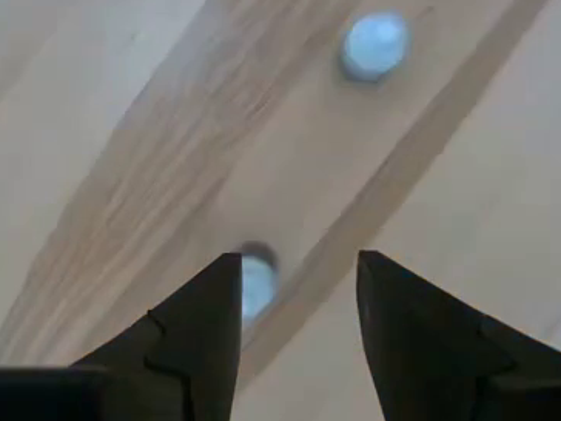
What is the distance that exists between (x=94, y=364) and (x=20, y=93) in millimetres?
168

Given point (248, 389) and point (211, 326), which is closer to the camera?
point (211, 326)

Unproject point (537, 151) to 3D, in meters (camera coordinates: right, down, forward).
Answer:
(0.094, -0.022, 0.186)

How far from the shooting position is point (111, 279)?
0.662 feet

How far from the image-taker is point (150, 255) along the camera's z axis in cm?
19.9

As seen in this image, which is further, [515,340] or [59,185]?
[59,185]

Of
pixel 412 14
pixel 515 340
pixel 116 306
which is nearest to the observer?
pixel 515 340

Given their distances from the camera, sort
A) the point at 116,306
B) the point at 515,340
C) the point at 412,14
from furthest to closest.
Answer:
1. the point at 116,306
2. the point at 412,14
3. the point at 515,340

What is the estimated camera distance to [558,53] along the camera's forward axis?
18.1cm

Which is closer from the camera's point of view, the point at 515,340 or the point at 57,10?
the point at 515,340

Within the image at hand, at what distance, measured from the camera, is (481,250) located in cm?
19.2

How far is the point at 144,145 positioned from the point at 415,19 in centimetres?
11.3

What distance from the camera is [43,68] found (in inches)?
7.53

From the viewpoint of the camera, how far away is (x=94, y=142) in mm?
194

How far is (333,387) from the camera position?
20.3 centimetres

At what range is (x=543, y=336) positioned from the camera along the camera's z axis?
0.640ft

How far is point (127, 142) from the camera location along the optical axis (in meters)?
0.193

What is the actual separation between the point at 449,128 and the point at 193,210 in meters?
0.102

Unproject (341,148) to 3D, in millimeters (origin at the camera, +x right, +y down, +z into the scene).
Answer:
(23, -23, 190)

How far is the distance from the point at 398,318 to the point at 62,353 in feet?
0.567

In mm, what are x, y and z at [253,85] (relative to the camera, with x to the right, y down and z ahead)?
(-10, -47, 188)

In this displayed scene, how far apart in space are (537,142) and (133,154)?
0.499ft

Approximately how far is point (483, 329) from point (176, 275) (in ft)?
0.482
